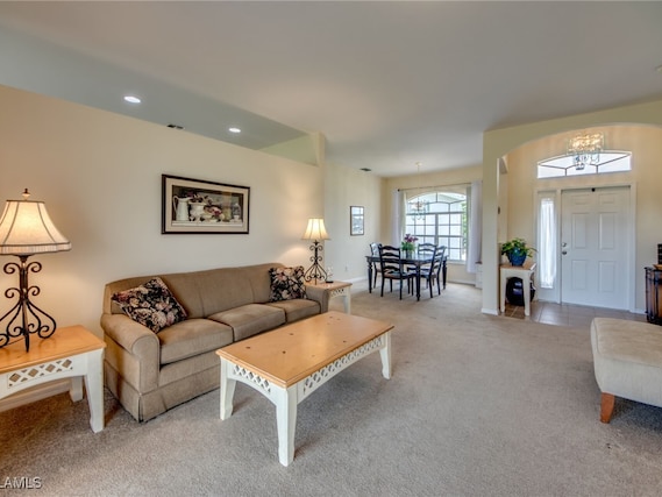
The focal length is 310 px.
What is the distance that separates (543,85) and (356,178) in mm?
4367

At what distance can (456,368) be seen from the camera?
274 centimetres

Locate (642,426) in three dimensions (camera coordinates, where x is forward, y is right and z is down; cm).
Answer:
(191, 197, 112)

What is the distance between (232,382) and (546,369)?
2.65 metres

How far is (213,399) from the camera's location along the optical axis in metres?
2.26

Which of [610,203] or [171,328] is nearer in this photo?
[171,328]

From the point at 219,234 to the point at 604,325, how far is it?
3.68 meters

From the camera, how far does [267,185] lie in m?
3.92

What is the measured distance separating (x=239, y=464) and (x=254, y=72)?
2938 millimetres

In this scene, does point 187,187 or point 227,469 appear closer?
point 227,469

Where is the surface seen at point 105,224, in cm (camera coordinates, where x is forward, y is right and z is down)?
(260, -190, -20)

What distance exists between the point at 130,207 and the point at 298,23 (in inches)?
81.2

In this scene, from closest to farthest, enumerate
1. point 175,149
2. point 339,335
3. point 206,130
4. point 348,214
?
point 339,335 < point 175,149 < point 206,130 < point 348,214

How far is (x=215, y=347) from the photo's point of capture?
2.36 meters

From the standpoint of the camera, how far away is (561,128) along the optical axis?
3.77 metres

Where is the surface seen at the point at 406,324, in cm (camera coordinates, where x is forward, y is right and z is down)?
(403, 100, 100)

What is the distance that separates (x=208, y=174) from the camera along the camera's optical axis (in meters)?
3.33

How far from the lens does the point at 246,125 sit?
4.11 metres

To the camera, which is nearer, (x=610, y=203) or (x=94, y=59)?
(x=94, y=59)

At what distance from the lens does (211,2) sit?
1906 millimetres

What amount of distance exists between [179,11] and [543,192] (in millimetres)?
5592

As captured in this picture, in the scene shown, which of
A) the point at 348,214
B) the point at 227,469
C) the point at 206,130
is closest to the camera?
the point at 227,469

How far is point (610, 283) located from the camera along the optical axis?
468 centimetres
